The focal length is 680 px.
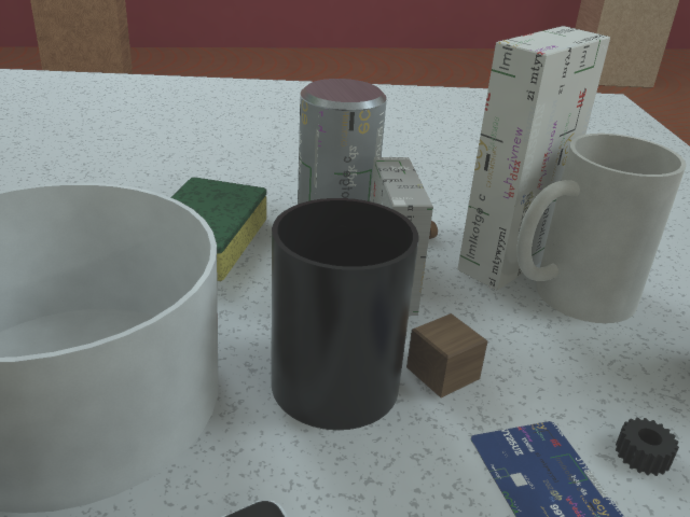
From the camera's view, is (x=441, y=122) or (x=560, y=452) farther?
(x=441, y=122)

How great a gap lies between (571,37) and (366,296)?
0.260 m

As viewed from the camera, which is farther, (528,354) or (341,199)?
(528,354)

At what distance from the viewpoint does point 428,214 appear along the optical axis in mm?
441

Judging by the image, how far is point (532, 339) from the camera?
0.467 m

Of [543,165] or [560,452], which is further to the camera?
[543,165]

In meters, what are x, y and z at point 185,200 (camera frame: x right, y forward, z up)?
(-0.127, 0.547, 0.046)

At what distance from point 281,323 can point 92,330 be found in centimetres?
15.1

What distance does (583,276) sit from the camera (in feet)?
1.558

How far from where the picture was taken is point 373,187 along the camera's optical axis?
50.4 cm

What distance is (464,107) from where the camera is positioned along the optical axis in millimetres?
884

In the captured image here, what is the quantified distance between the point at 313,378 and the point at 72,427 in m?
0.122

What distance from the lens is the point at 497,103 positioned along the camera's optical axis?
0.462m

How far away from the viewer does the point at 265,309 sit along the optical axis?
0.479 m

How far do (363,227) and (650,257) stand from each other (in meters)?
0.212

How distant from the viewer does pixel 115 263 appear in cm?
44.5

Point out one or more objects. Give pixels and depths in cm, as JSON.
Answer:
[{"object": "block", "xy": [446, 354], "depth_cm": 39.6}, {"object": "can", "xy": [339, 138], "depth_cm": 50.5}, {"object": "mug", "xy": [340, 310], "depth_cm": 34.2}]

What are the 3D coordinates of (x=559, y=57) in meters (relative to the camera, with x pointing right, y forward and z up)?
(0.137, 0.438, 0.129)
